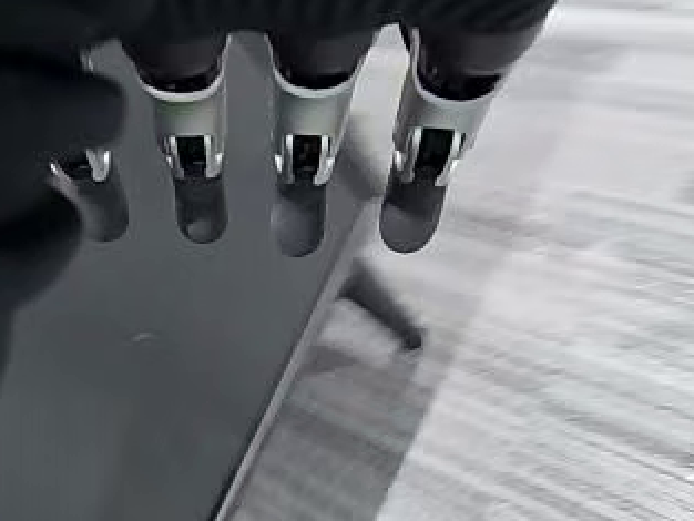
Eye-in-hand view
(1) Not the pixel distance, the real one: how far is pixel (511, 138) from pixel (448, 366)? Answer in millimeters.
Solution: Around 225 mm
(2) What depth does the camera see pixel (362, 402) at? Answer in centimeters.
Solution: Around 64.5 cm
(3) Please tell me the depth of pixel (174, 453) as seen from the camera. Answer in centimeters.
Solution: Around 34.7 cm
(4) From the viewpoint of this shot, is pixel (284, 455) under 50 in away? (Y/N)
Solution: Y
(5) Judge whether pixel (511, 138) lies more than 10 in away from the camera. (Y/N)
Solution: Y
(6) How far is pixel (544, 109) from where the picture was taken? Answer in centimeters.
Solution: Around 71.1 cm
